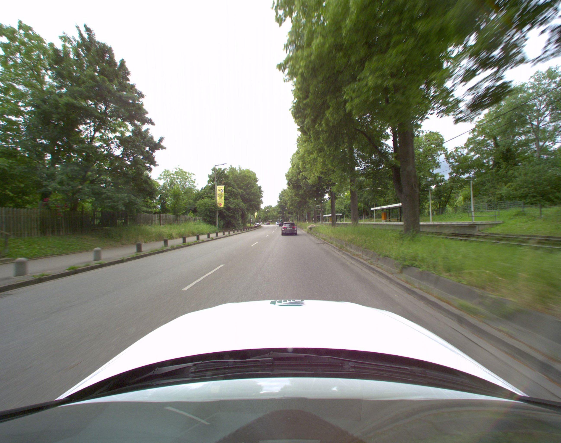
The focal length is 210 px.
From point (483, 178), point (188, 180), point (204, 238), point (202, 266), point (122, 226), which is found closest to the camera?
point (202, 266)

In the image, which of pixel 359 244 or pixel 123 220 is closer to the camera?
pixel 359 244

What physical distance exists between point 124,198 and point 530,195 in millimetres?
37105

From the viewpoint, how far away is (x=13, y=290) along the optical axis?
18.5 ft

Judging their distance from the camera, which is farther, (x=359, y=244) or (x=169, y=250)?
(x=169, y=250)

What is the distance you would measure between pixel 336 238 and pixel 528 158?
3506 centimetres

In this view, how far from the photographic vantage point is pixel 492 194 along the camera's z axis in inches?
1042

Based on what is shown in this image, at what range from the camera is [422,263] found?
4998 mm

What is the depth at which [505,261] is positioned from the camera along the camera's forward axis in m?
3.29

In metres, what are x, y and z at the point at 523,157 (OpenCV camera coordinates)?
(31.21, -8.13, 27.43)

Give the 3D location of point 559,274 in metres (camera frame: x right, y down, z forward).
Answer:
(3.45, 0.67, 2.64)

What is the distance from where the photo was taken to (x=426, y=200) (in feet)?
122

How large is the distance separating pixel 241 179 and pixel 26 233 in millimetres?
44890

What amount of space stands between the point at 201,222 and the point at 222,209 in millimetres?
5138

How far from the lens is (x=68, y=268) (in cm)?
757

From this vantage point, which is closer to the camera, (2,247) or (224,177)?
(2,247)

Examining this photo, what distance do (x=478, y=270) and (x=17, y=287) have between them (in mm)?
11004

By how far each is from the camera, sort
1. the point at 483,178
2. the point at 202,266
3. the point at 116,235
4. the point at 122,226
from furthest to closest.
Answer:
the point at 483,178 > the point at 122,226 > the point at 116,235 > the point at 202,266

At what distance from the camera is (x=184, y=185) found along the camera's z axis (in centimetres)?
3993

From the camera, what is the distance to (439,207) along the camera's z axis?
37747 mm

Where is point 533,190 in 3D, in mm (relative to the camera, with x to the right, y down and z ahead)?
(26467, -3171, 22291)

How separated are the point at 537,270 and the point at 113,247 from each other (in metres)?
18.3

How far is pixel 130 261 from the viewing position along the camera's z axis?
32.2 ft
